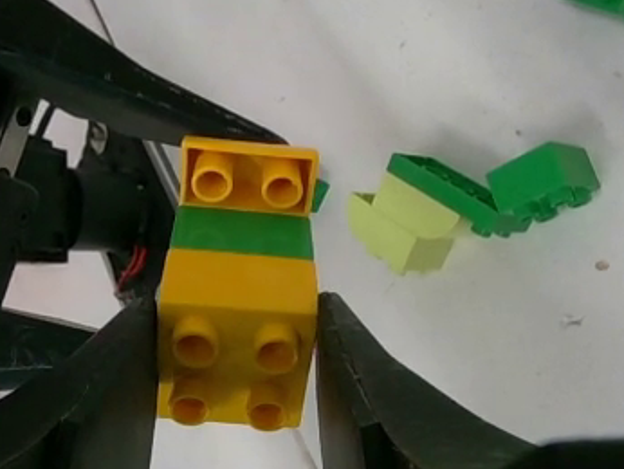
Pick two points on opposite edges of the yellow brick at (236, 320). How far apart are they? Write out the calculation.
True size: about 3.4 cm
Edges: (229, 422), (241, 254)
Apparent size = sqrt((241 - 229)^2 + (422 - 254)^2) = 168 px
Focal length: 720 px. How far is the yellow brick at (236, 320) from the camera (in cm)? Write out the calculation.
Depth = focal length * true size / apparent size = 720 * 3.4 / 168 = 14.6 cm
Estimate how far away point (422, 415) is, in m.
0.084
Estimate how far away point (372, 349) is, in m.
0.109
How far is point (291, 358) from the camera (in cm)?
13.9
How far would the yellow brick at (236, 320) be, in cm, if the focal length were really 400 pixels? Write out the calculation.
Depth = focal length * true size / apparent size = 400 * 3.4 / 168 = 8.1 cm
